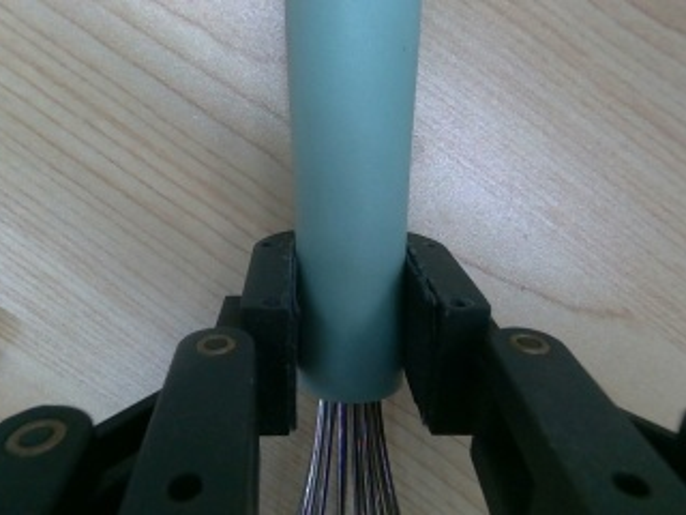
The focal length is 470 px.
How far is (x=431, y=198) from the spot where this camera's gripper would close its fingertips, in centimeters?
2.7

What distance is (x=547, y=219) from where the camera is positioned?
0.11m

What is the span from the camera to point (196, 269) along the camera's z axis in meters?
0.11

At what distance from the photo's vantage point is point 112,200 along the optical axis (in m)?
0.10

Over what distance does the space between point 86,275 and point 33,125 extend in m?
0.04

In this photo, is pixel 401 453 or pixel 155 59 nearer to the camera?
pixel 155 59

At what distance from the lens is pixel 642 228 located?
112 mm

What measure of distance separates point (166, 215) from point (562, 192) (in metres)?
0.09

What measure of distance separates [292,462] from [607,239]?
3.59 inches

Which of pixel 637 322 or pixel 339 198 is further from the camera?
pixel 637 322

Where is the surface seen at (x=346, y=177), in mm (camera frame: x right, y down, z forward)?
(0, -13, 74)

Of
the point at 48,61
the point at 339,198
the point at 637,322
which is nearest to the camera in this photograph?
the point at 339,198

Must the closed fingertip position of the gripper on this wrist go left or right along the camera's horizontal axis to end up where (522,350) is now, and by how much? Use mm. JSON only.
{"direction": "right", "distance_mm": 24}

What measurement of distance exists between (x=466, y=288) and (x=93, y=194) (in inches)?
3.26

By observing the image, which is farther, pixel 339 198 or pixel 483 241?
pixel 483 241

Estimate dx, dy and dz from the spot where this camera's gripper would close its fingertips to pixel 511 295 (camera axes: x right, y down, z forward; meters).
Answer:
(0.037, 0.003, 0.001)

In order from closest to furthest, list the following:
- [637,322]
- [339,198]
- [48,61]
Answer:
1. [339,198]
2. [48,61]
3. [637,322]

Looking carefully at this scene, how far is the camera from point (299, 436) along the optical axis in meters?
0.11

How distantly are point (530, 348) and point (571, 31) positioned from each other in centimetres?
7.2

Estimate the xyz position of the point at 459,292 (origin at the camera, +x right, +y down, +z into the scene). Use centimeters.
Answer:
(1.8, 0.6, 7.4)

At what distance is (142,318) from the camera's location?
0.11m

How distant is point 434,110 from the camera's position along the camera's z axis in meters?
0.10

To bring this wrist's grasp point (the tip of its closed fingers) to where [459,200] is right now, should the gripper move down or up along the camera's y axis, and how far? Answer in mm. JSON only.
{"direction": "up", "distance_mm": 19}

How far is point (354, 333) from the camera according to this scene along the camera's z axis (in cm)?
8.2

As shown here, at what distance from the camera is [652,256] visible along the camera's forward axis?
114 millimetres

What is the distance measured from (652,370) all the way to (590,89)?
7.1 cm

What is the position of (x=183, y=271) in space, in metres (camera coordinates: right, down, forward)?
(-0.037, 0.003, 0.107)
